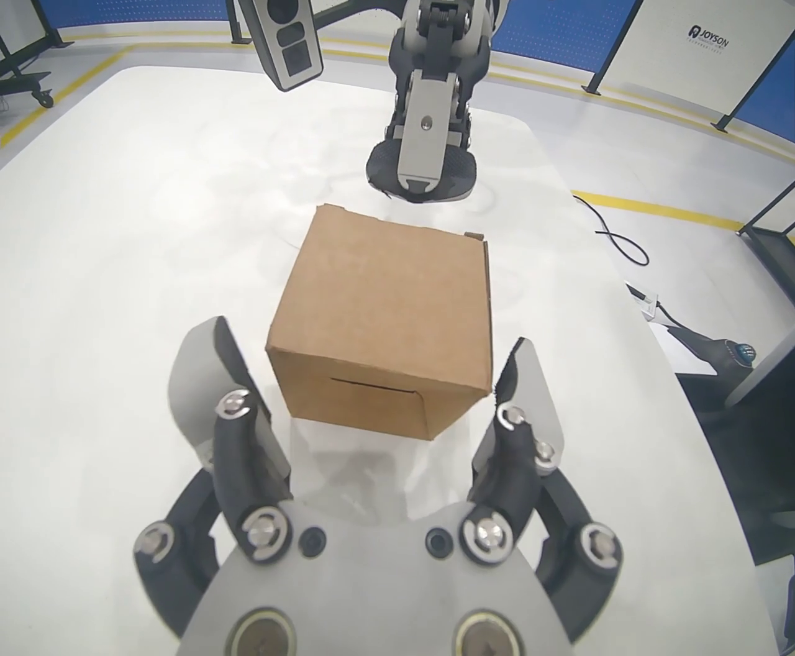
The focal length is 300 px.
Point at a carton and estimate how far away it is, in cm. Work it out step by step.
Position in the image: (386, 310)
Edges: (279, 303), (492, 349)
Size in pixels = sqrt((492 - 279)^2 + (349 - 303)^2) = 218 px
Actual size ≈ 7.7 cm
Distance = focal length * actual size / size in pixels = 300 * 7.7 / 218 = 10.6 cm
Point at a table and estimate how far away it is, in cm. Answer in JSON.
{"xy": [124, 187], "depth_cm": 24.5}
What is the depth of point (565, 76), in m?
2.35
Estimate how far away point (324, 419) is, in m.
0.16
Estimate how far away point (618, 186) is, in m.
1.56
